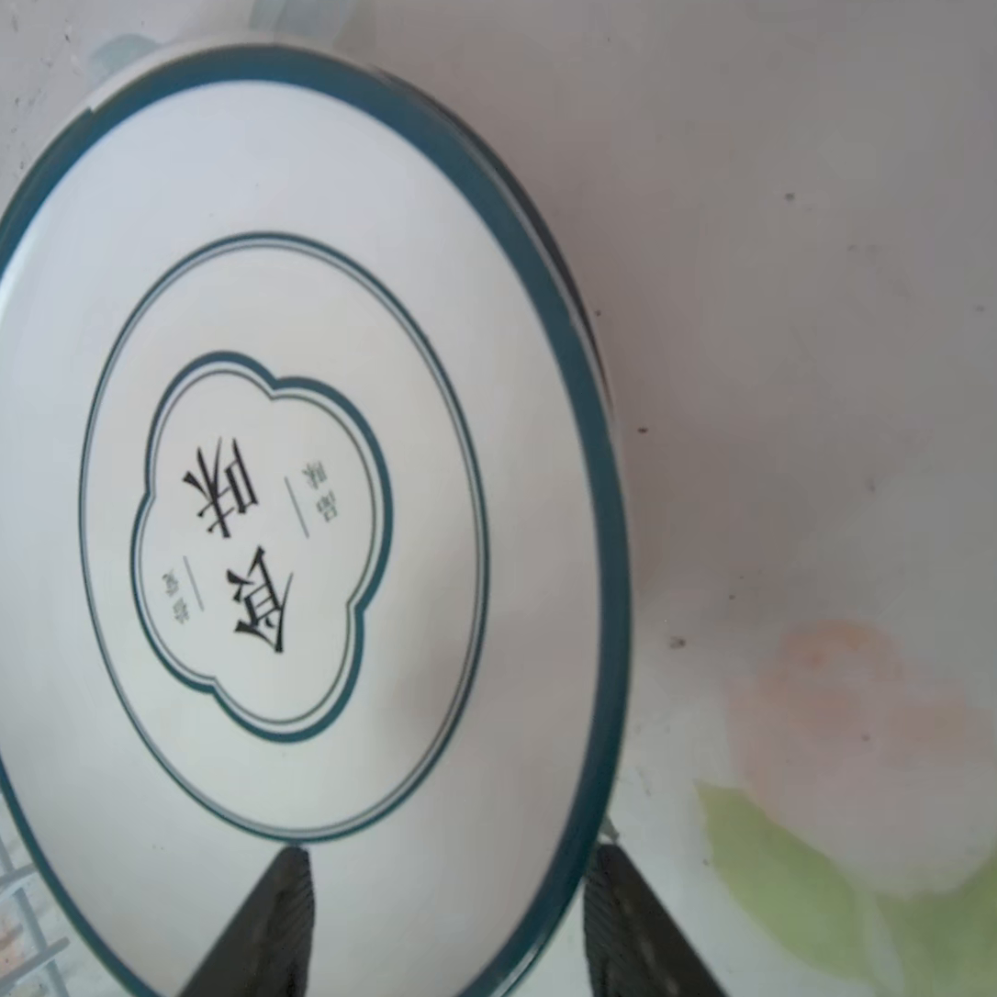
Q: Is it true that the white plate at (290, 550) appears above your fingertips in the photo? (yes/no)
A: Yes.
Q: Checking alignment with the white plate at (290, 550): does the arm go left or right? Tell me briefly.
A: The white plate at (290, 550) lies to the gripper's left.
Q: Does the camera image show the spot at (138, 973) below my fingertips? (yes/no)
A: Yes.
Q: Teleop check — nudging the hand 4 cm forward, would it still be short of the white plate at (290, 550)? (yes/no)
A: Yes
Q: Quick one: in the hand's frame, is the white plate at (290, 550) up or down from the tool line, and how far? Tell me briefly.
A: Move 2.5 cm up.
